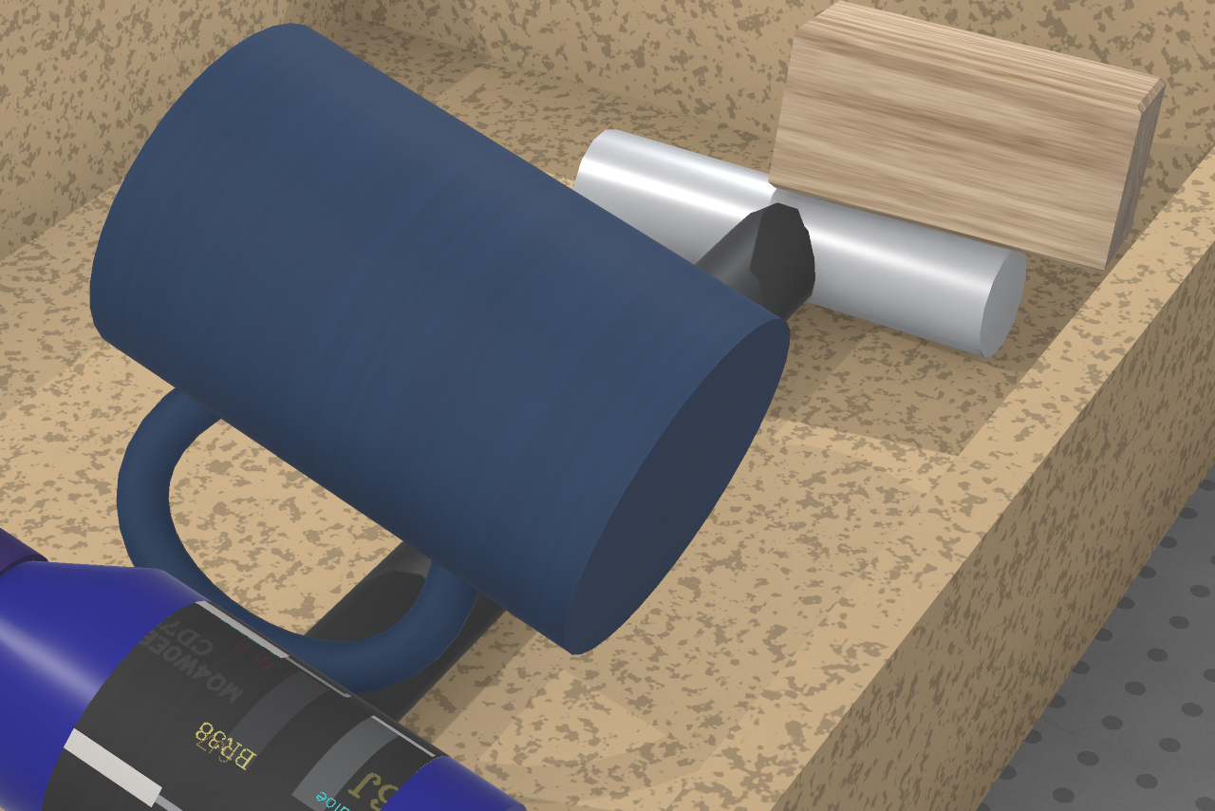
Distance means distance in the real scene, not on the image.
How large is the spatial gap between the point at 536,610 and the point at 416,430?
0.125 ft

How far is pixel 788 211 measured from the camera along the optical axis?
24.44 inches

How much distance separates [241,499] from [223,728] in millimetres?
152

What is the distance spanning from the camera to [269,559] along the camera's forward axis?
55.1 cm

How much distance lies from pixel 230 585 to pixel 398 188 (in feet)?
0.408

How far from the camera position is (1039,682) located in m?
0.508

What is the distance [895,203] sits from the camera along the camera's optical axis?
0.610 meters

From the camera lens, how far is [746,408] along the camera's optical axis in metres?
0.480

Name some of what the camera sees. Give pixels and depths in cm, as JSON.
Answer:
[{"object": "mug", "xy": [421, 349], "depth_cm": 44.5}]

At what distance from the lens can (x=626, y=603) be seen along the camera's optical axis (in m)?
0.482

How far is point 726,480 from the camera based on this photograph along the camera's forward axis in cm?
49.9

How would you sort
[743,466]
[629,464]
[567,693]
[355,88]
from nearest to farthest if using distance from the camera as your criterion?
[629,464]
[355,88]
[567,693]
[743,466]

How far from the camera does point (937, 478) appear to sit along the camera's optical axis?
1.893ft

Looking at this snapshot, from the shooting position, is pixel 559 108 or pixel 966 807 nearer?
pixel 966 807

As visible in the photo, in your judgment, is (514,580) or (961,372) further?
(961,372)

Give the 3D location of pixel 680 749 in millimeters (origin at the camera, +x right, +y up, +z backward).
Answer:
(14, -67, -504)

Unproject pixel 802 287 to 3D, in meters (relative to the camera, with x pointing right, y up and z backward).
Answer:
(0.046, 0.028, -0.614)

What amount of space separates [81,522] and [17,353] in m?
0.070
